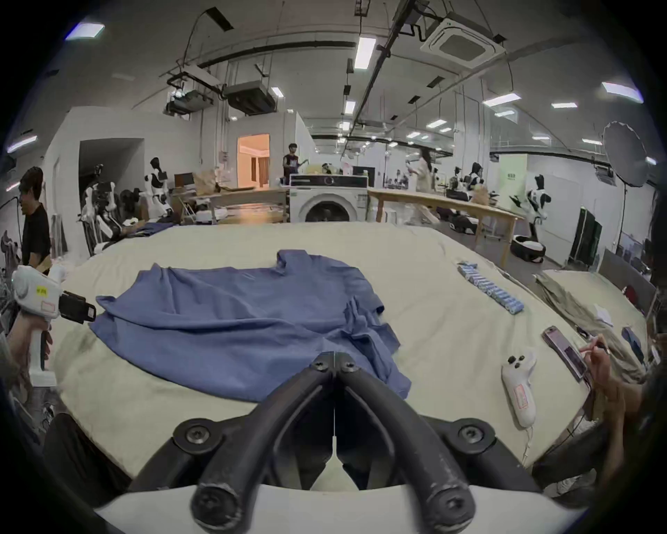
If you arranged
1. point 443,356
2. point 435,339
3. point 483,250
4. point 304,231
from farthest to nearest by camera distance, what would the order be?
point 483,250 → point 304,231 → point 435,339 → point 443,356

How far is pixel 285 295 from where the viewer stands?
383 mm

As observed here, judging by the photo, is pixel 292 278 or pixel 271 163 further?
pixel 271 163

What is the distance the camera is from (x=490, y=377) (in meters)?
0.206

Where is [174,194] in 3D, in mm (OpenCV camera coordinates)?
(-3721, -1705, 3424)

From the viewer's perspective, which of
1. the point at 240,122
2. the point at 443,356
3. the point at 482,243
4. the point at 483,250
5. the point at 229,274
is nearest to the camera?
the point at 443,356

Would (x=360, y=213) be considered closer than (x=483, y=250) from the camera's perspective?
Yes

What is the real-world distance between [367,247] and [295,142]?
20.296ft

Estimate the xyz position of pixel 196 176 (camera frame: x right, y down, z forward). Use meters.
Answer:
(-1.202, -0.790, 1.339)

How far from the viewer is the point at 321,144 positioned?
267.68 inches

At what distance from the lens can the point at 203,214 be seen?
3.342 m

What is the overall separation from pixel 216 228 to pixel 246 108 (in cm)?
576.1

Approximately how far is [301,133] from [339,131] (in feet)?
5.860

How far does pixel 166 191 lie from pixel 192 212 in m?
0.977

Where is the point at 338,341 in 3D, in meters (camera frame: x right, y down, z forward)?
(0.008, 0.112, 0.285)

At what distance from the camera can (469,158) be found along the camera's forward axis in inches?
180.17

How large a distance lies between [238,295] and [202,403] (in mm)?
228

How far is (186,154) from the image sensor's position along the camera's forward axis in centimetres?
407.4

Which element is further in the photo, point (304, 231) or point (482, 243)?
point (482, 243)

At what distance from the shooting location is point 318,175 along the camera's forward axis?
1.346 m

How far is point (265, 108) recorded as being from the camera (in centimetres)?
446.1

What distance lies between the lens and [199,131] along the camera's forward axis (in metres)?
4.214

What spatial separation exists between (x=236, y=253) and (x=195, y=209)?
13.976 feet
